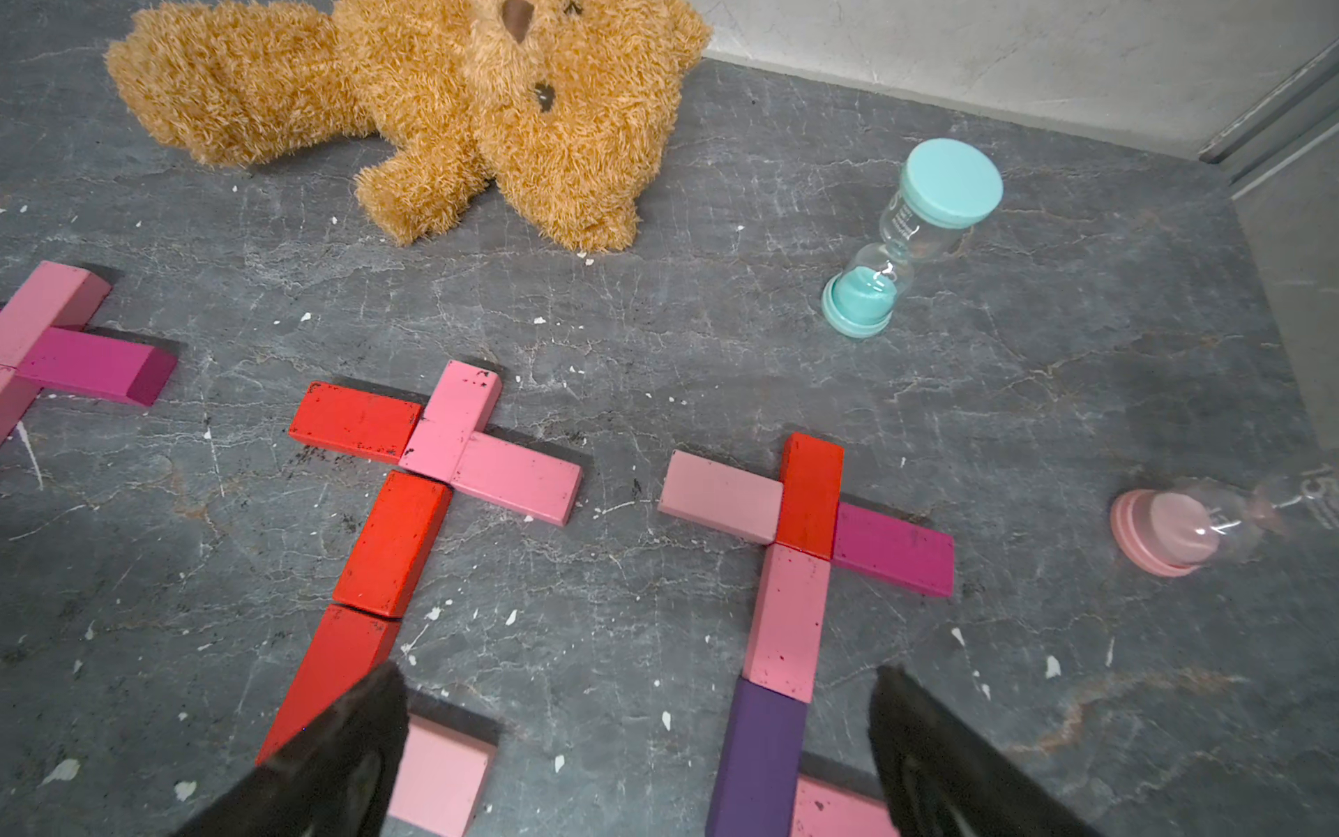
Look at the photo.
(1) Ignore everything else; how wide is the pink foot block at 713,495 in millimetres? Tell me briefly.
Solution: 30 millimeters wide.
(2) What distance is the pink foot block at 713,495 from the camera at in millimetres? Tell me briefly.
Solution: Roughly 240 millimeters.
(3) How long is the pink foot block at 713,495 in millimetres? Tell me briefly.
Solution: It's about 60 millimeters long.
